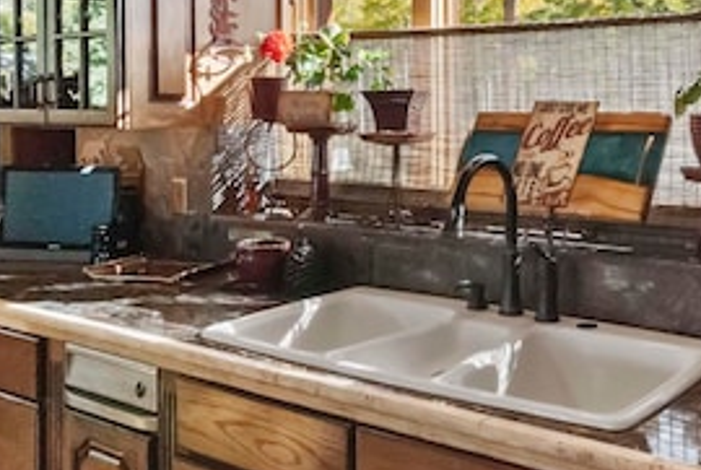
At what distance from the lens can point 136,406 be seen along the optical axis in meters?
2.02

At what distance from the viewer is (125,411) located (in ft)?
6.73

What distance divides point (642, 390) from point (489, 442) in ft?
1.55

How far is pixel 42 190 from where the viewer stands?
2936mm

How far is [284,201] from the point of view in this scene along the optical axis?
271cm

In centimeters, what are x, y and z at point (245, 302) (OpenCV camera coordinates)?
(-23, 15, 223)

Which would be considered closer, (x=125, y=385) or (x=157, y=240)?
(x=125, y=385)

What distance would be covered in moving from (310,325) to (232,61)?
1.01m

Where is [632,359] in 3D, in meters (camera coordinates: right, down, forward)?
(0.54, 0.24, 1.71)

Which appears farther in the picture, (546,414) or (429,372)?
(429,372)

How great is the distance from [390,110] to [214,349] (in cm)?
79

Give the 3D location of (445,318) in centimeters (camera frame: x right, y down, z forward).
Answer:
(21, 18, 200)

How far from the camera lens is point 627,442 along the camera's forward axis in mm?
1226

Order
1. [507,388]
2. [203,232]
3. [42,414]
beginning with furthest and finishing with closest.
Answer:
[203,232]
[42,414]
[507,388]

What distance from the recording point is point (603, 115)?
199 cm

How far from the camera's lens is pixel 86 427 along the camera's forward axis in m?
2.17

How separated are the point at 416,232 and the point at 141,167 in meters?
1.14

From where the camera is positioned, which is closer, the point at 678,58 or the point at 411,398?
the point at 411,398

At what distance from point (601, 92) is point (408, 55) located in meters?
0.61

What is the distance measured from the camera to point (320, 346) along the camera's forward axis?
2.16m

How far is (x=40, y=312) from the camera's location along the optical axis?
2.25 m

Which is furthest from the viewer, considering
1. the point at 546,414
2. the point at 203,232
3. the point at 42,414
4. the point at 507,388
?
the point at 203,232

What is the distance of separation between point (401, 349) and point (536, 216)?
507 mm
